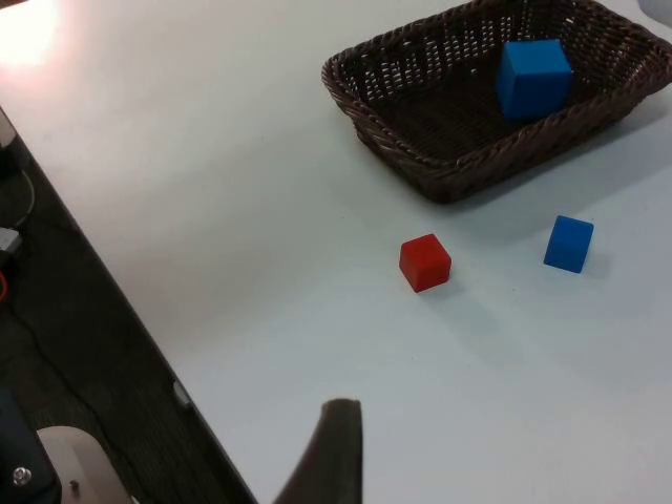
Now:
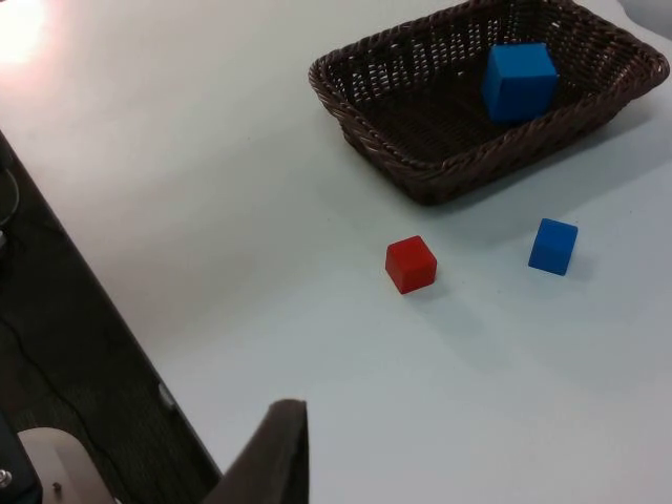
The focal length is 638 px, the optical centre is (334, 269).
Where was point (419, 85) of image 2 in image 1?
[432, 83]
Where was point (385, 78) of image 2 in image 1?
[398, 76]
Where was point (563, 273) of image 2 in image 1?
[579, 271]
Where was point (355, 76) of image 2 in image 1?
[368, 74]
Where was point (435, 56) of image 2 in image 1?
[448, 53]
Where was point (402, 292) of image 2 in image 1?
[416, 290]
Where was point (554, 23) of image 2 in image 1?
[568, 19]
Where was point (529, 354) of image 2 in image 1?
[545, 352]
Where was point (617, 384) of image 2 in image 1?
[635, 383]
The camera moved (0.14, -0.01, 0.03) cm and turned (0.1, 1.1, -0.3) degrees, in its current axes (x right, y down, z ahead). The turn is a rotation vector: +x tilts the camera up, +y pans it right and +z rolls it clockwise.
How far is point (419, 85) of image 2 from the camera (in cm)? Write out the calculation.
In image 1: (432, 83)
Lens distortion: small
With the camera's turn undone = (432, 83) rotated by (-0.1, -1.1, 0.3) degrees = (420, 85)
Parallax in x = 420 - 419 = 1 px, too small to triangulate
Estimated depth ~ 64.8 cm
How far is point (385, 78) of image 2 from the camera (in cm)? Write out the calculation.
In image 1: (398, 76)
Lens distortion: small
With the camera's turn undone = (398, 76) rotated by (-0.1, -1.1, 0.3) degrees = (387, 78)
Parallax in x = 387 - 385 = 2 px, too small to triangulate
Estimated depth ~ 62.5 cm
